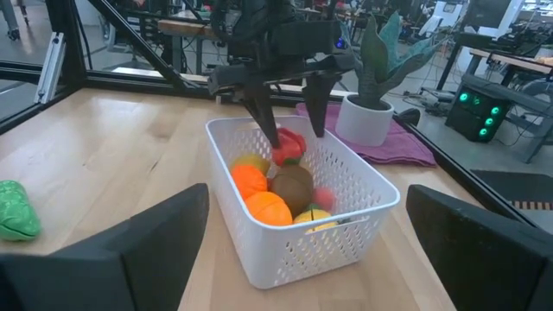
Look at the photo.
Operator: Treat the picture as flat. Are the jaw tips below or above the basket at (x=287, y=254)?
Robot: Above.
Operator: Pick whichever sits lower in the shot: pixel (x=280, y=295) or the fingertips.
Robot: Pixel (x=280, y=295).
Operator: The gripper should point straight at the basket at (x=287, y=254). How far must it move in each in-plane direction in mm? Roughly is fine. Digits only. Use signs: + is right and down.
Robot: [-1, +99]
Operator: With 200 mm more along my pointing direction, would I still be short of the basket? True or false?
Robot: False.
